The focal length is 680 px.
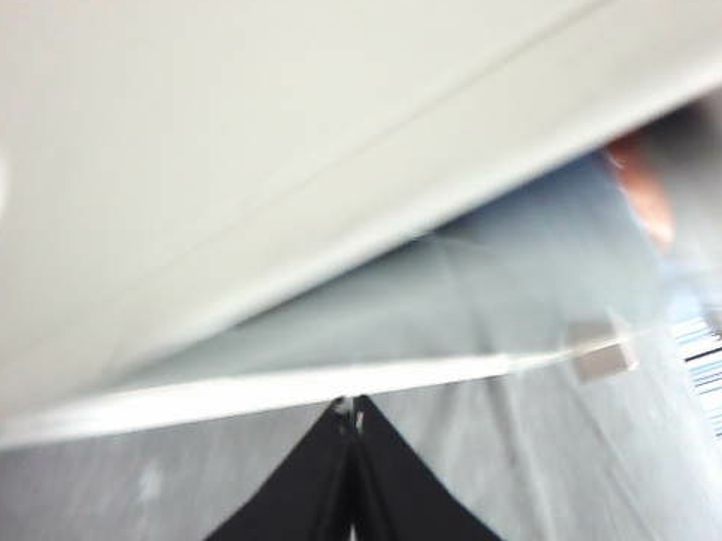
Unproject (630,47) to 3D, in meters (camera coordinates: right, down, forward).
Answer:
(0.033, -0.028, 0.084)

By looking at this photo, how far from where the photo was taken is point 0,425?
143 millimetres

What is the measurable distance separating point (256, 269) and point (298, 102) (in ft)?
0.091

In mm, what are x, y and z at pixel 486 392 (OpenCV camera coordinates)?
(80, 77, 434)

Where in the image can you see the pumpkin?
(640, 187)

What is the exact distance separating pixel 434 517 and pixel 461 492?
0.992 ft

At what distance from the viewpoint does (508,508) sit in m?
0.401

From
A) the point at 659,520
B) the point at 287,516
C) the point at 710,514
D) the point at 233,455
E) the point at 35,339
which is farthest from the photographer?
the point at 710,514

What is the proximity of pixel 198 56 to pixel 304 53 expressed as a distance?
22mm

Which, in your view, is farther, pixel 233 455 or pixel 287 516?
pixel 233 455

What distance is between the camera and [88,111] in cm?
12.9

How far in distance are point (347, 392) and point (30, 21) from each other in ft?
0.526

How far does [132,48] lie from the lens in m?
0.124

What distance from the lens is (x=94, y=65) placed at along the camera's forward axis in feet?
0.424

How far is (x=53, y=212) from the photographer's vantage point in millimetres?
133

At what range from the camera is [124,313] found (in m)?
0.123

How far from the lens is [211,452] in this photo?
24.5 centimetres

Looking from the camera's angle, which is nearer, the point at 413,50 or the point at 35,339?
the point at 413,50
